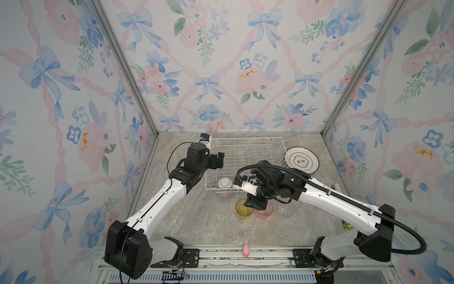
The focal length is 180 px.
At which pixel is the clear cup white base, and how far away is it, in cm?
(223, 195), 89.7 cm
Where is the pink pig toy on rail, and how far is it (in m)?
(246, 250), 0.767 m
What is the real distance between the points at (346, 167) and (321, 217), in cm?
38.0
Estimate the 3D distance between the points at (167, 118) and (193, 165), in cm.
69.5
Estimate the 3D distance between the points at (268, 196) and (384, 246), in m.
0.30
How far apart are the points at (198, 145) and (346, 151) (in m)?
0.90
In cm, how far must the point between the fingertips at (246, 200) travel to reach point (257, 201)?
10.7
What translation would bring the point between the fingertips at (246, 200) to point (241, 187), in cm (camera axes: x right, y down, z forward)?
-2.9, -7.0, -8.6
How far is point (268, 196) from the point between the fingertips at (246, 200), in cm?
15.1
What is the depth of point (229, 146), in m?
1.16
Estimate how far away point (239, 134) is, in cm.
122.8
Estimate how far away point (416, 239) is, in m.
0.39
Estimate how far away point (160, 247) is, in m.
0.55
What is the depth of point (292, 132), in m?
1.27
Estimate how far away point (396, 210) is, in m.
0.72
